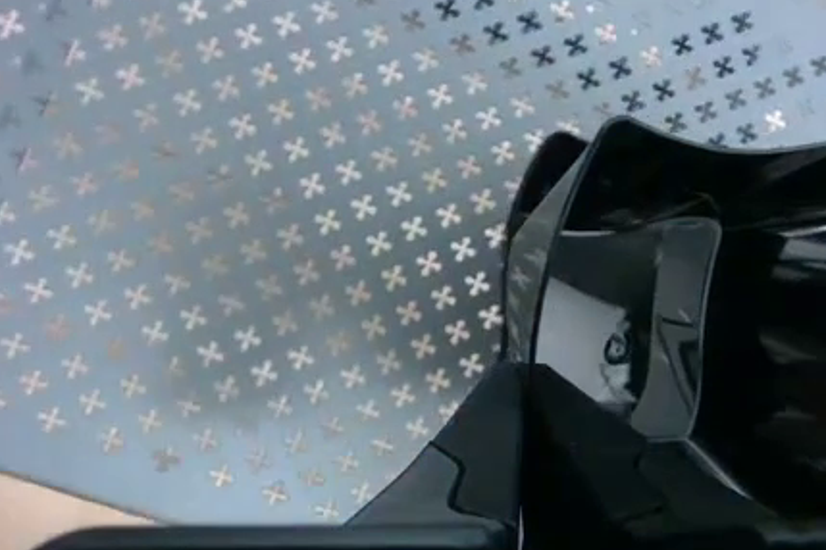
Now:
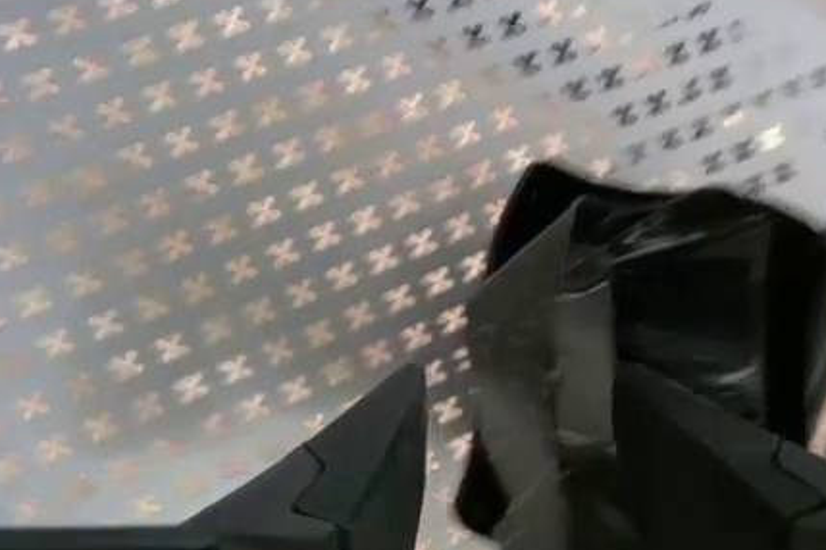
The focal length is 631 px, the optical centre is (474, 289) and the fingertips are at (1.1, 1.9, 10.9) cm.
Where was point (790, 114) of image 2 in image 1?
[793, 98]
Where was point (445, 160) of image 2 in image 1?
[469, 142]
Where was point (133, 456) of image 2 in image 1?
[214, 431]
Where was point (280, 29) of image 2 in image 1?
[327, 30]
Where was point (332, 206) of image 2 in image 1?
[370, 182]
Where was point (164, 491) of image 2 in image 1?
[239, 463]
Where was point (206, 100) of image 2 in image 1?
[264, 90]
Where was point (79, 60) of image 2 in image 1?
[160, 58]
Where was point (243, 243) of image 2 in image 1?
[292, 213]
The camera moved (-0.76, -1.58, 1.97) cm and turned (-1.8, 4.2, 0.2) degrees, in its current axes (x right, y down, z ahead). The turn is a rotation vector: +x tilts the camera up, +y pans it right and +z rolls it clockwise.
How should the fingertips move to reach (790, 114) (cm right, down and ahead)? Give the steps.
Same point in image 1: (793, 98)
Lens distortion: small
With the camera's turn undone = (793, 98) rotated by (1.8, -4.2, -0.2) degrees = (739, 82)
Disparity in x = 739 − 790 = -51 px
Pixels from centre = 739 − 474 = 265 px
Depth = (focal length × move right − pixels from centre × move ahead) ÷ disparity = (631 × (-0.76) − 265 × 1.97) ÷ (-51) = (-479.56 − 522.05) ÷ (-51) = -1001.61 ÷ (-51) = 19.6 cm
Right of the camera = (x − centre x) × depth ÷ focal length = (790 − 474) × 19.6 ÷ 631 = 9.8 cm
Down from the camera = (y − centre y) × depth ÷ focal length = (114 − 289) × 19.6 ÷ 631 = -5.4 cm
From the fingertips = (right, down, depth) − fingertips = (9.8, -5.4, 19.6) − (1.1, 1.9, 10.9) = (8.7, -7.3, 8.7) cm
Would closing now pinch that exact spot? no
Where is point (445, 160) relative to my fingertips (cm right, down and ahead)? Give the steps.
Same point in image 1: (469, 142)
Lens distortion: small
With the camera's turn undone = (469, 142) rotated by (1.8, -4.2, -0.2) degrees = (422, 121)
Disparity in y = 121 − 160 = -39 px
Pixels from centre = 121 − 289 = -168 px
Depth = (focal length × move down − pixels from centre × move ahead) ÷ disparity = (631 × (-1.58) − (-168) × 1.97) ÷ (-39) = (-996.98 − (-330.96)) ÷ (-39) = -666.02 ÷ (-39) = 17.1 cm
Right of the camera = (x − centre x) × depth ÷ focal length = (445 − 474) × 17.1 ÷ 631 = -0.8 cm
Down from the camera = (y − centre y) × depth ÷ focal length = (160 − 289) × 17.1 ÷ 631 = -3.5 cm
From the fingertips = (right, down, depth) − fingertips = (-0.8, -3.5, 17.1) − (1.1, 1.9, 10.9) = (-1.9, -5.4, 6.2) cm
Would closing now pinch that exact spot? no
